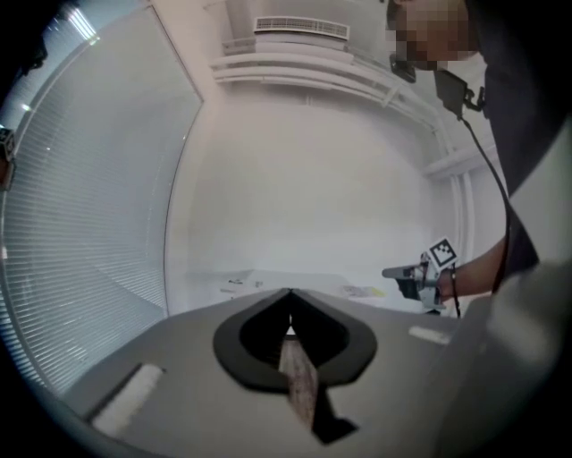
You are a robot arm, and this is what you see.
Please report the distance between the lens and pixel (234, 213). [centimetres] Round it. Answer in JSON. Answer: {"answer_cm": 119}
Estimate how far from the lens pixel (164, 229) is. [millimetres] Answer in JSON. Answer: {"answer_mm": 843}
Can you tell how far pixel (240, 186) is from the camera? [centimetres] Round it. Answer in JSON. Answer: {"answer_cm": 120}
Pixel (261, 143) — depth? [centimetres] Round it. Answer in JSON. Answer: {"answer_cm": 120}
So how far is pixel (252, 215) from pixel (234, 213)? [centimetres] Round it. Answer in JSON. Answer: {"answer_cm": 17}
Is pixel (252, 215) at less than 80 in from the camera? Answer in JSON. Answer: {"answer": true}
